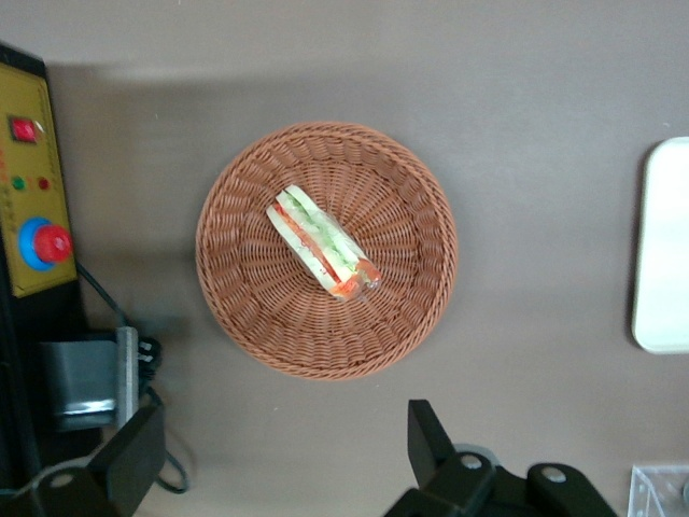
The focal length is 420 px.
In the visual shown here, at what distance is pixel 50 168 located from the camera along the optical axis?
1.562 ft

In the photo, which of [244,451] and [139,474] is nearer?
[139,474]

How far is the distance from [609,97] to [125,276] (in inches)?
24.79

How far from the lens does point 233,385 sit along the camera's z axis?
0.556m

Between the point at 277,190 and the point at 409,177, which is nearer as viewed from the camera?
the point at 409,177

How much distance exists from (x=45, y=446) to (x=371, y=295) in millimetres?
406

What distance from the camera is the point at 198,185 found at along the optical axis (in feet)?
1.671

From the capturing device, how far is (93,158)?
19.86 inches

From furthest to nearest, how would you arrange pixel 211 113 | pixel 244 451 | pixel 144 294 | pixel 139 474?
pixel 244 451, pixel 144 294, pixel 211 113, pixel 139 474

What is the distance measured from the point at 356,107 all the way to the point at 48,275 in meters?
0.401

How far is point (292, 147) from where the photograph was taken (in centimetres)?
45.8

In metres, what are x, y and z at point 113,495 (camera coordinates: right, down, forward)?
(-0.062, 0.061, 0.110)

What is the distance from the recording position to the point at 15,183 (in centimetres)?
42.5

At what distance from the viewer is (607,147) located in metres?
0.497

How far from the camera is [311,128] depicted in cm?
44.3

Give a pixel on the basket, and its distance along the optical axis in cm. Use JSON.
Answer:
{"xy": [408, 291], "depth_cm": 51.5}

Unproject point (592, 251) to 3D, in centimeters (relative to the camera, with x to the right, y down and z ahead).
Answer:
(30.7, -1.6, 51.9)

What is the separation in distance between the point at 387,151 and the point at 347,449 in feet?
1.306
